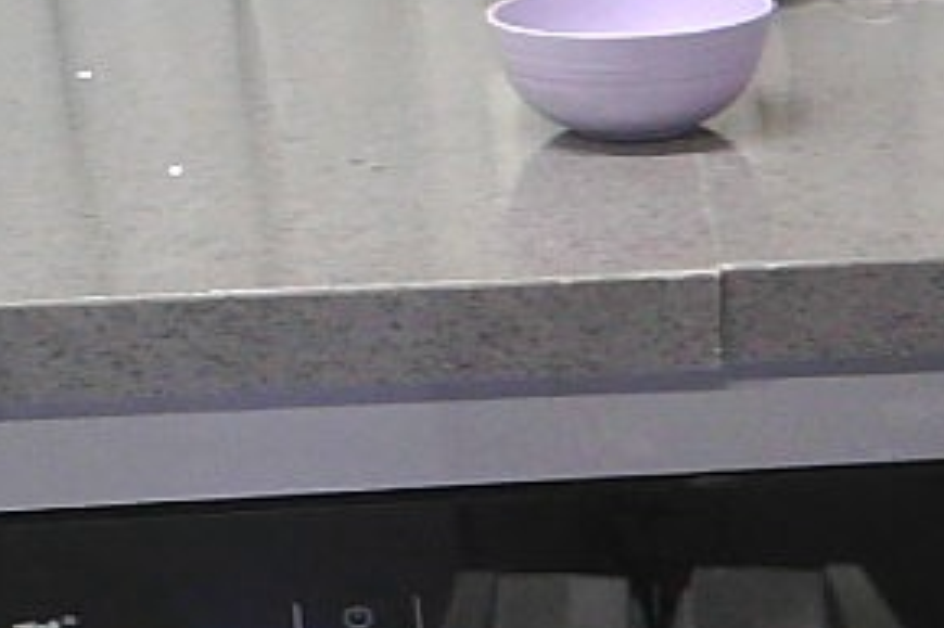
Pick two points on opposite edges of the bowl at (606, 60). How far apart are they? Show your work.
Real size ≈ 11.5 cm
Edges: (502, 60), (756, 60)
Size in the image = 756 − 502 = 254 px
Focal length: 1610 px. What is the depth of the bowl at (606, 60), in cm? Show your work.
Depth = focal length × real size / size in the image = 1610 × 11.5 / 254 = 72.9 cm
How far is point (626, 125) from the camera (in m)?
0.726
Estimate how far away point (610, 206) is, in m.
0.656
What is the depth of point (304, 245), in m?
0.623
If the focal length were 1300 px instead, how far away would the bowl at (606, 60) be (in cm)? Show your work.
Depth = focal length × real size / size in the image = 1300 × 11.5 / 254 = 58.9 cm
